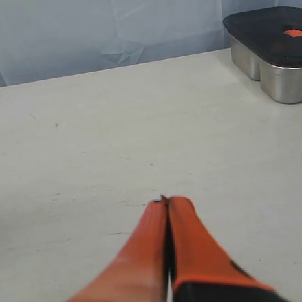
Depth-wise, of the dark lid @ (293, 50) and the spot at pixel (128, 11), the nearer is the dark lid @ (293, 50).
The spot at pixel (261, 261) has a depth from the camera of 29.7 centimetres.
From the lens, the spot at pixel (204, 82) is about 56.8 centimetres away.
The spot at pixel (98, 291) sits 6.9 centimetres from the camera.
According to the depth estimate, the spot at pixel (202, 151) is 42.4 centimetres from the camera.
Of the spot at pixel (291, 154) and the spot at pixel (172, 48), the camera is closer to the spot at pixel (291, 154).
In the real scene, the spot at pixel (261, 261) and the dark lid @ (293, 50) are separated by 30.2 centimetres, point to point.
